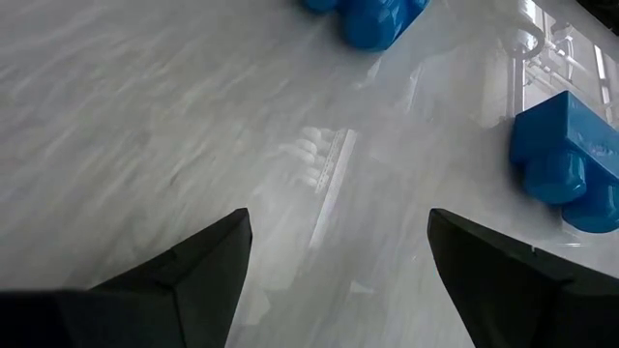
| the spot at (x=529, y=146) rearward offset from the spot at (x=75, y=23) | 2.7 inches |
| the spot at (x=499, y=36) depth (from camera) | 9.2 inches |
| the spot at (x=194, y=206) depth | 4.2 inches |
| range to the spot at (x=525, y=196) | 7.2 inches |
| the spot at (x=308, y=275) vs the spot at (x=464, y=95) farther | The spot at (x=464, y=95) |
